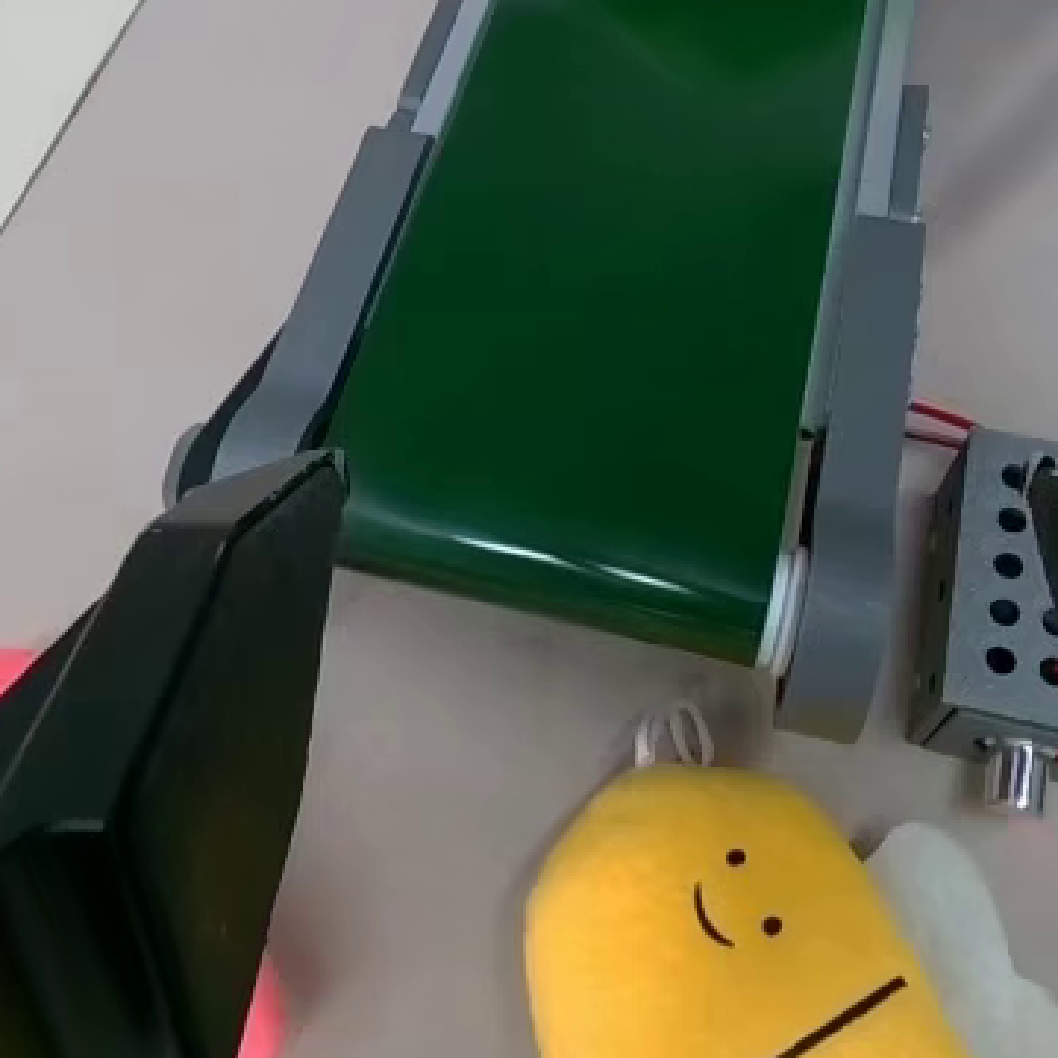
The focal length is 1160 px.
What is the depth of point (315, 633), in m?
0.10
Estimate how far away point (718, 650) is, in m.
0.18
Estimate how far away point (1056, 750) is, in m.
0.21
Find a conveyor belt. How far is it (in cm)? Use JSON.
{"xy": [568, 415], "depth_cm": 19.8}
